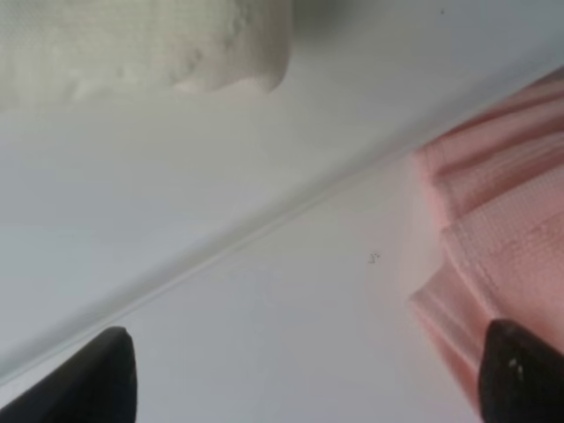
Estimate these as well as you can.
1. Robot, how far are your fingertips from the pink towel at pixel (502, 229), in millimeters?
About 118 mm.
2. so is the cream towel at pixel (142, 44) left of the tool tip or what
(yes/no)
Yes.
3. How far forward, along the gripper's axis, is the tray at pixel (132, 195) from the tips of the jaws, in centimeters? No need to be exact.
About 8 cm.
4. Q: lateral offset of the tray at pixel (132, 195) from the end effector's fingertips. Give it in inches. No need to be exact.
Left: 2 in.
